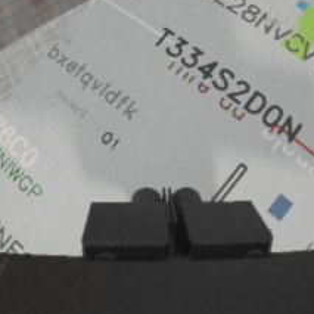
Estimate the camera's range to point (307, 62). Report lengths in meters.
0.150 meters
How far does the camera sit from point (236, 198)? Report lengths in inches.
5.7 inches
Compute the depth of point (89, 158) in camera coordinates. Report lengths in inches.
6.1 inches
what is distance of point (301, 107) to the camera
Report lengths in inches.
5.8 inches
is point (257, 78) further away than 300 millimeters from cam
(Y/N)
N
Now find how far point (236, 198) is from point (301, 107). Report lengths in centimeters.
4.4 centimeters
